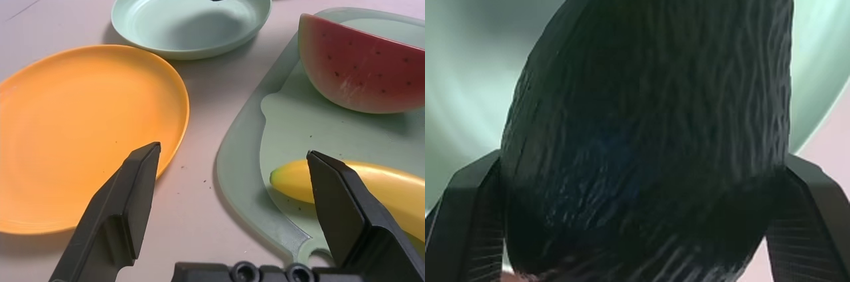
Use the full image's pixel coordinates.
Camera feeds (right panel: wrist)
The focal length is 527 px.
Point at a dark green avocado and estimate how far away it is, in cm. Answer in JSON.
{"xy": [656, 94], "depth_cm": 8.6}
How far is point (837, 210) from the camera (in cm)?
9.2
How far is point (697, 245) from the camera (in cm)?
9.2
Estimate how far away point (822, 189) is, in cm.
9.8
